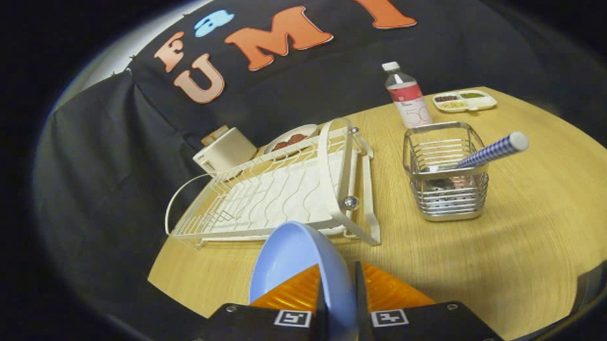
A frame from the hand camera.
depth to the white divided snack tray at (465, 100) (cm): 41.6
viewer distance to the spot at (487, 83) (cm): 50.4
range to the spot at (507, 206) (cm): 18.0
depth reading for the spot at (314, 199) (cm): 39.1
